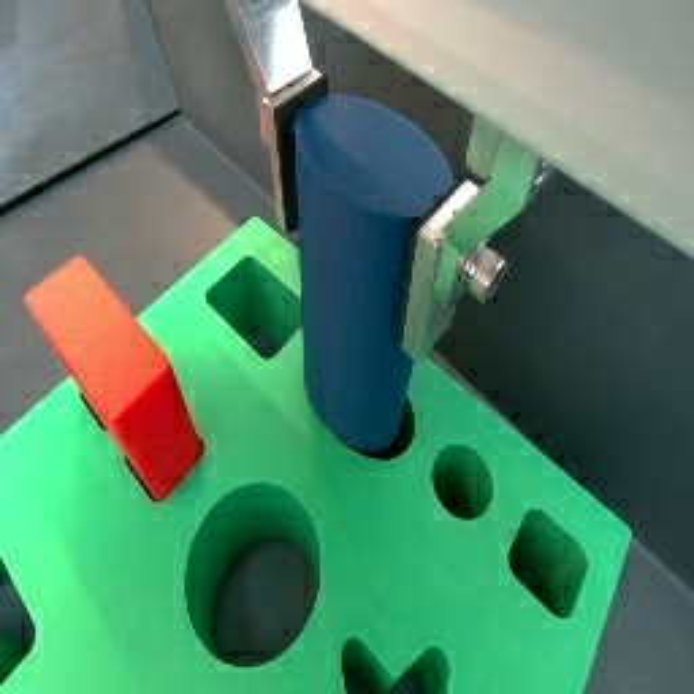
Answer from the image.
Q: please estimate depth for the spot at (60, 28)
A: About 35.5 cm.
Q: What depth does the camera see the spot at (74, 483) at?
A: About 17.9 cm.
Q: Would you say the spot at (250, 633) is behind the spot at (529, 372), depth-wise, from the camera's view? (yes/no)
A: No.
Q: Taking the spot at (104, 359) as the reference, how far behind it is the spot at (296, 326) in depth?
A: About 10.1 cm.
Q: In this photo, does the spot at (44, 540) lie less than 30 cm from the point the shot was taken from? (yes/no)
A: Yes.
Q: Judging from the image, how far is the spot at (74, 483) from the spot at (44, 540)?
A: About 1.9 cm.
